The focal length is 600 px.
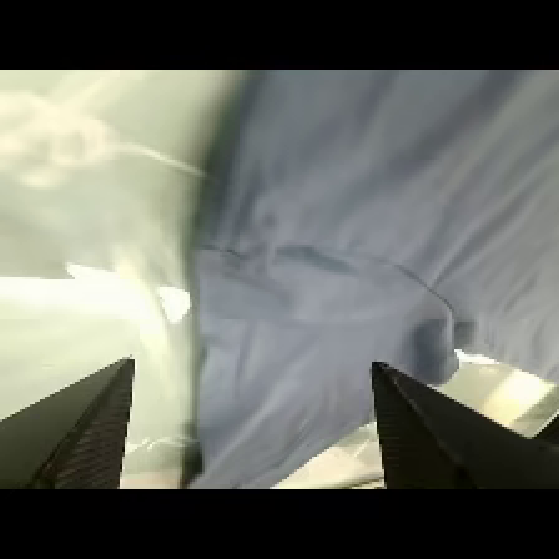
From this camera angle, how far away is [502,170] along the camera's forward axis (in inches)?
11.03

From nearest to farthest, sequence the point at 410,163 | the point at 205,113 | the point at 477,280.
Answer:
the point at 205,113, the point at 410,163, the point at 477,280

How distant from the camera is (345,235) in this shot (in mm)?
243

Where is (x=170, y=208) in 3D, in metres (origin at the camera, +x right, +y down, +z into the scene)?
(-0.027, -0.025, 0.183)

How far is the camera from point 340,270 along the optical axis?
25.8 centimetres

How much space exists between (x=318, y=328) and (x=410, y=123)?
103 mm

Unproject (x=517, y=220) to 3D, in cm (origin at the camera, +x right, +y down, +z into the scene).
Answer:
(14.0, -3.7, 32.7)

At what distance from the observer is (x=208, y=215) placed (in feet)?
0.635

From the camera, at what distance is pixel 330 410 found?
1.159ft

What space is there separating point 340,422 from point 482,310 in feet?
0.386

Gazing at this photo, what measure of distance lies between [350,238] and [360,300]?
0.159 ft

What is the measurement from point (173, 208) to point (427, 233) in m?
0.143

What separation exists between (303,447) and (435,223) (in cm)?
16.4

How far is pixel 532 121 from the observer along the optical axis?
26.5cm

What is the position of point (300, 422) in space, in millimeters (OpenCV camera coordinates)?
(23, 76, 339)

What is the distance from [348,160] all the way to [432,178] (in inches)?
2.23

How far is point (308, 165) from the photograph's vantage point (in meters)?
0.202

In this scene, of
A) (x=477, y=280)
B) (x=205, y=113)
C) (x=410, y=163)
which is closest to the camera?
(x=205, y=113)

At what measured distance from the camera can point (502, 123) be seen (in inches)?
9.93

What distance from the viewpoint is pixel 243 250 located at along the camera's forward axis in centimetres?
21.5

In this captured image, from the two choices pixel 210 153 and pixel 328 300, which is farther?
pixel 328 300

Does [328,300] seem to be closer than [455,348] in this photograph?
Yes
